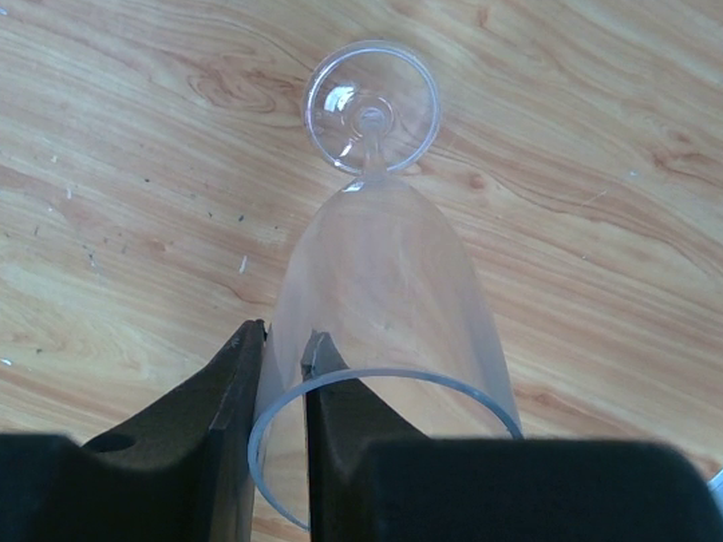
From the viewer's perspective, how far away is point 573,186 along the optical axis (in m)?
0.321

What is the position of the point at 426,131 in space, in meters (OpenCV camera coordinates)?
(0.033, -0.072, 0.301)

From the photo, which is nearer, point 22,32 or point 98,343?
point 22,32

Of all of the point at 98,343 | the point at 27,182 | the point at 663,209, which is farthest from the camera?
the point at 98,343

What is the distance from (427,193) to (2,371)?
0.298m

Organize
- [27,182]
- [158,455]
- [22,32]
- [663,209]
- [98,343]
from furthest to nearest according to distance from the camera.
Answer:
[98,343], [663,209], [27,182], [22,32], [158,455]

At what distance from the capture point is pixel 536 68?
0.290 meters

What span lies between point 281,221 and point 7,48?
16.6 centimetres

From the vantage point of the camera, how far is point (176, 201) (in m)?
0.312

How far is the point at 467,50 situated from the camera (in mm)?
284

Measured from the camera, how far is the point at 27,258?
1.063ft

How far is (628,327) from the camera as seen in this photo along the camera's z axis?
366 millimetres

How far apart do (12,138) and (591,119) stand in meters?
0.305

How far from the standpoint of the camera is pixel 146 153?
29.8 cm

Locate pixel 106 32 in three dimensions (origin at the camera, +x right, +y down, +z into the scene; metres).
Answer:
(-0.126, -0.118, 0.269)

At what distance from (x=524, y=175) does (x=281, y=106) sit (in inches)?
5.29

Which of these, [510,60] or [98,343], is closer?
[510,60]

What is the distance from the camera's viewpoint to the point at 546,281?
34.8 cm

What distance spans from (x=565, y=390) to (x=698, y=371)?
0.082 meters

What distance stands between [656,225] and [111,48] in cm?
30.6

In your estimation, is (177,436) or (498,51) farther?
(498,51)

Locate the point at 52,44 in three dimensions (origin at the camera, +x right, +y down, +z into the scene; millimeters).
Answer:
(-154, -113, 269)

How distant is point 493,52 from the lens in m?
0.285
